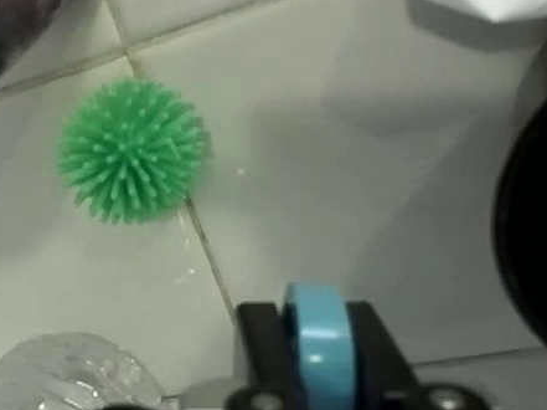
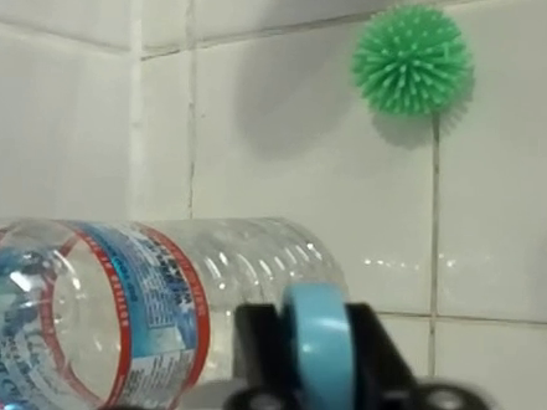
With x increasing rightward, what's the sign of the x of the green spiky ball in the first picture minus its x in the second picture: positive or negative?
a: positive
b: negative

b

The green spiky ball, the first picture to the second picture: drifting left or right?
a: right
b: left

a

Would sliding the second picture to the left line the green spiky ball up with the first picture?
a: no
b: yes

b

